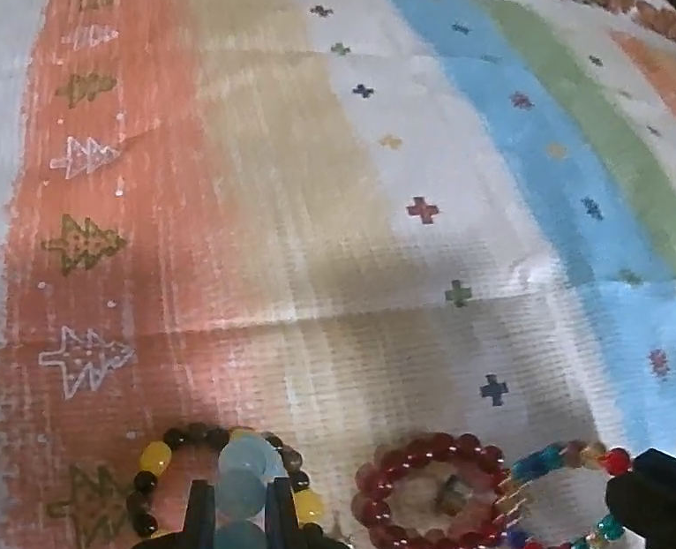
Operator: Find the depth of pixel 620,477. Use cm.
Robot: Measured from the camera, pixel 620,477 is 14.8 cm away.
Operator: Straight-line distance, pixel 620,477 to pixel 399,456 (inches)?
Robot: The direct distance between pixel 620,477 and pixel 399,456 works out to 4.2 in.
